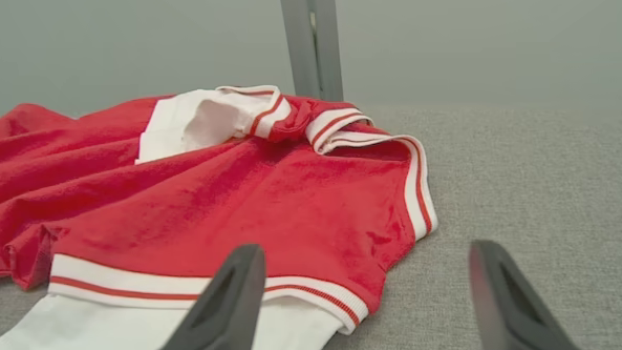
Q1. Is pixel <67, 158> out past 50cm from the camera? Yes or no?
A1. no

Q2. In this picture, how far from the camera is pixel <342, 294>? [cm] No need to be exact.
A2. approx. 22cm

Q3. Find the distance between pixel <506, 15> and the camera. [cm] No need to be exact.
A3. approx. 70cm

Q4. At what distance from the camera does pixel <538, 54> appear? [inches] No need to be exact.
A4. approx. 28in

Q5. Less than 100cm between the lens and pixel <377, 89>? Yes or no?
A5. yes

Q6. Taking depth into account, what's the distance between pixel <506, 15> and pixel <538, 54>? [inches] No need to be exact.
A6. approx. 3in

